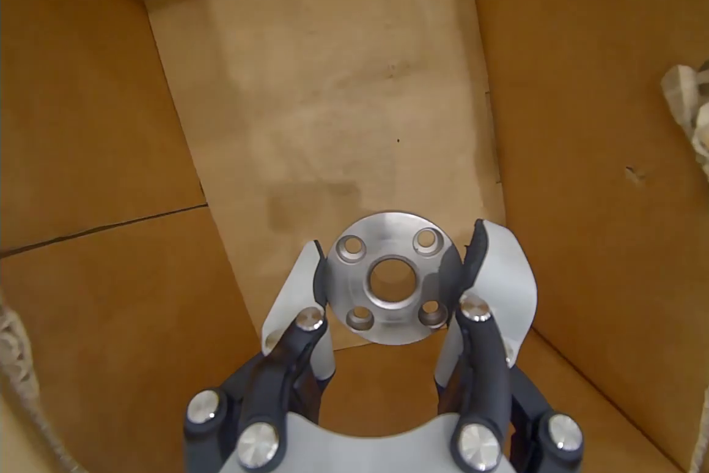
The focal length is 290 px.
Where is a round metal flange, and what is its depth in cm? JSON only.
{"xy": [408, 238], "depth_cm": 11.1}
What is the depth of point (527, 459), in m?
0.069
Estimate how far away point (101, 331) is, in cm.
11.3
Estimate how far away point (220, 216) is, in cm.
21.6
